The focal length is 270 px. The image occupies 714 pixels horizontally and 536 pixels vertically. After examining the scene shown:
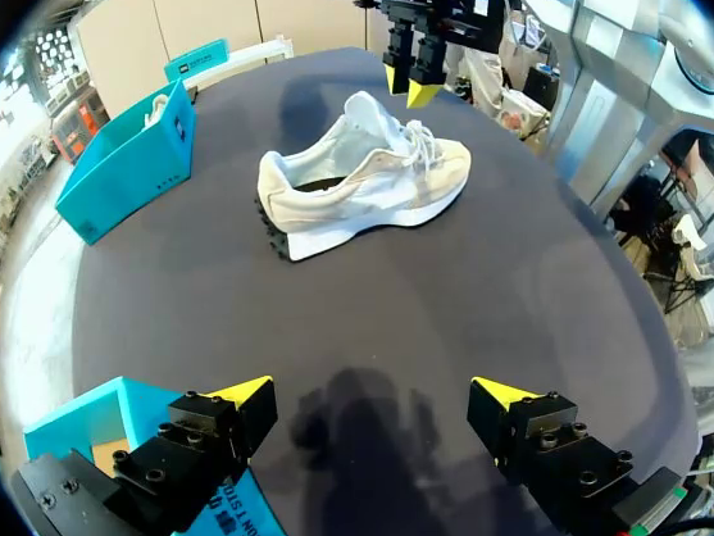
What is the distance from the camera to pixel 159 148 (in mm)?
346

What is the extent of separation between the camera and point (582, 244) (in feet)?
1.038

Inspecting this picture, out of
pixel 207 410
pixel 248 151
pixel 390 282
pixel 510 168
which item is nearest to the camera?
pixel 207 410

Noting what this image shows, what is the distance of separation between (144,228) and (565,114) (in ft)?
3.525

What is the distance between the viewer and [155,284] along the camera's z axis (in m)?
0.314

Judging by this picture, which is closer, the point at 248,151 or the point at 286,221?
the point at 286,221

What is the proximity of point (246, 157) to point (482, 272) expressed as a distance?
1.425 feet

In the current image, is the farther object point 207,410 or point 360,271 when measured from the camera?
point 360,271

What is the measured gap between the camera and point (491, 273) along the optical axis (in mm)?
298

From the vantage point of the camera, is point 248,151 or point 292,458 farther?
point 248,151

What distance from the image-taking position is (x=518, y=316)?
0.269 metres

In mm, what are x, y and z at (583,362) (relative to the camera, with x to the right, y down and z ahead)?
(276, 113, 230)

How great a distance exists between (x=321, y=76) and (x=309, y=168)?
55.6 cm

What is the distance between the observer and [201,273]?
31.7cm

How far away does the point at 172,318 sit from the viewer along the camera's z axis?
286mm

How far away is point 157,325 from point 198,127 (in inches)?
20.87

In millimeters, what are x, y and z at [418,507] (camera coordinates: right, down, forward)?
(54, 224, 176)

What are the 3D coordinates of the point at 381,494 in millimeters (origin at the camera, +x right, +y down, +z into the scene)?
(19, 209, 186)

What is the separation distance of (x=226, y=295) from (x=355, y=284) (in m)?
0.157

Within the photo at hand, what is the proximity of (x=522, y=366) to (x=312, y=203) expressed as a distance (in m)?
0.279

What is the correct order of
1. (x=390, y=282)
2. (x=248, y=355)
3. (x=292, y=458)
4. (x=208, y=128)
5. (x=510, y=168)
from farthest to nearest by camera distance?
(x=208, y=128), (x=510, y=168), (x=390, y=282), (x=248, y=355), (x=292, y=458)

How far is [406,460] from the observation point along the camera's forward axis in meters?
0.202

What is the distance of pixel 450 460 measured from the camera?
198mm
